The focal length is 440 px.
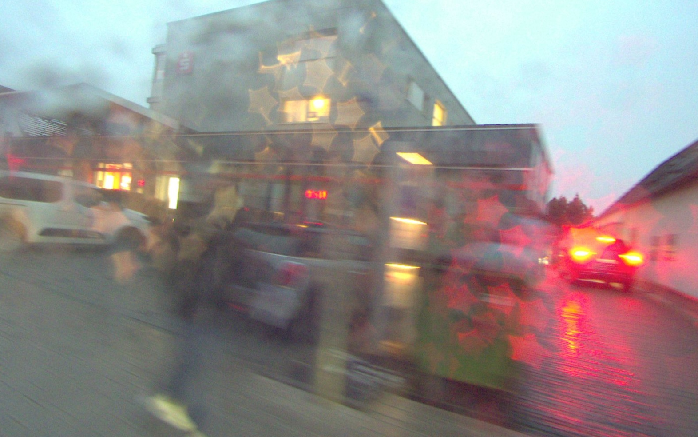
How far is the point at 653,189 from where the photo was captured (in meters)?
15.8

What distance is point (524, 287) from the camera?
3.76 meters

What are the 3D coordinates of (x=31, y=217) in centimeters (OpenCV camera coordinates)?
(-716, -2, 945)

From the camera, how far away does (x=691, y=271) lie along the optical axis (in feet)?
38.2

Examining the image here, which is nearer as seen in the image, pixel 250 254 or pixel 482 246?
pixel 250 254

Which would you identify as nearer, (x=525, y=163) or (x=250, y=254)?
(x=250, y=254)

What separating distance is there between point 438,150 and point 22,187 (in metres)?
10.2

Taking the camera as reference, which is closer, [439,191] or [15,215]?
[15,215]

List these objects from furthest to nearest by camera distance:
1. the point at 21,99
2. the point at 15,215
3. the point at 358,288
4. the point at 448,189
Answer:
1. the point at 21,99
2. the point at 448,189
3. the point at 15,215
4. the point at 358,288

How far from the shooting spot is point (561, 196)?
50.9 meters

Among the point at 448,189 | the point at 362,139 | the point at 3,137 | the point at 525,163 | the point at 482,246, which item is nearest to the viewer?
the point at 362,139

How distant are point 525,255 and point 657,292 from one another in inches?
515

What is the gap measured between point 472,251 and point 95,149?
2028cm

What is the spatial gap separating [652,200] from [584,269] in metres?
3.65

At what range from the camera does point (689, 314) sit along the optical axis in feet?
36.5

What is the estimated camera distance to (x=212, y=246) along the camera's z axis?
2693mm

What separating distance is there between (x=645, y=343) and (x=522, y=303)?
16.7 feet

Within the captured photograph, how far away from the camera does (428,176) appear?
19.3 feet

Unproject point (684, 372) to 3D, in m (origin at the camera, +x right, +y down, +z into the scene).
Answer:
(4.33, 1.92, 5.89)

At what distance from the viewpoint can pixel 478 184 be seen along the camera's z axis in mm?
11673

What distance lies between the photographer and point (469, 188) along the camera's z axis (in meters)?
11.8

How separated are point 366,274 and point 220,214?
372cm

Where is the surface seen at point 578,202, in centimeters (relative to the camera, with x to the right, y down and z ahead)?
(2540, -162, 5047)
